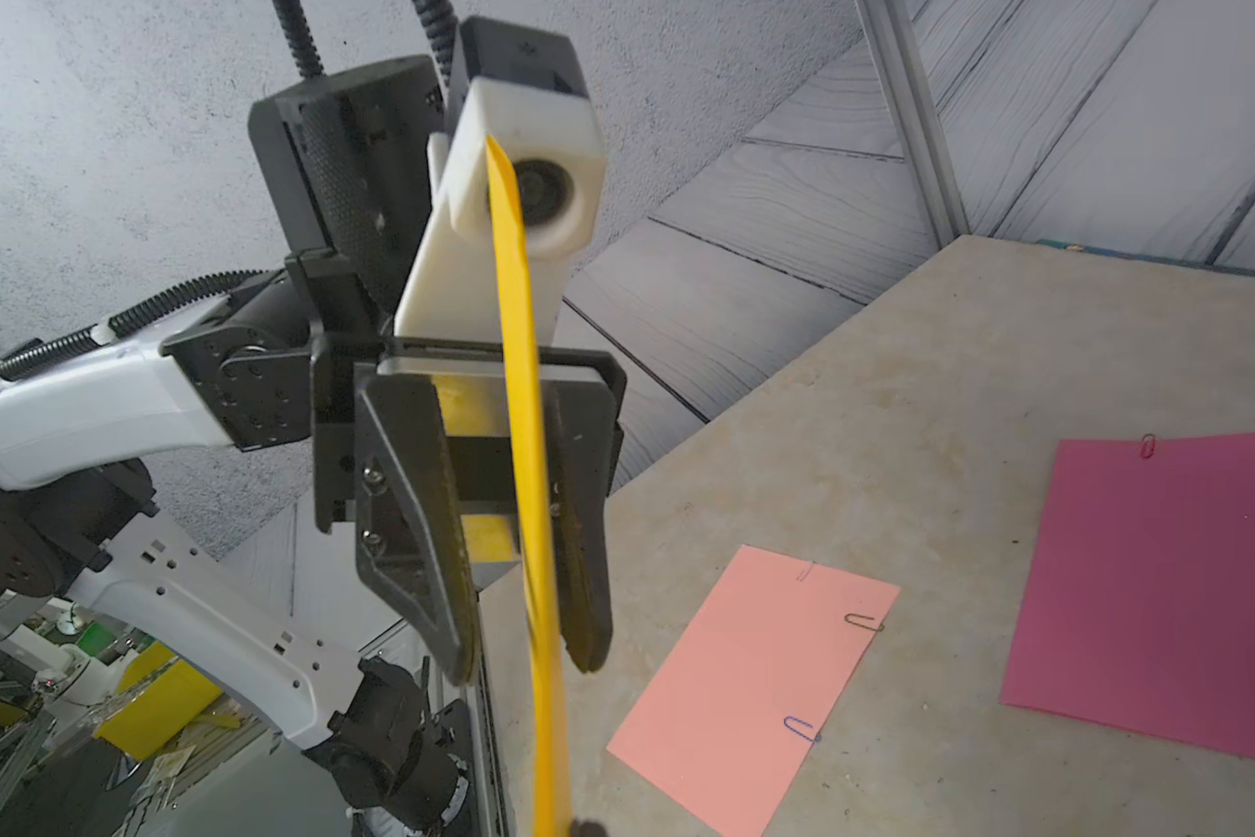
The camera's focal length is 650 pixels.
Question: To move the red clip toward the middle of the image, do I slide it left or right?
Answer: Left.

Question: Cutting the print down the middle and keeping only the right piece, would you still have most of the red clip?
Answer: Yes.

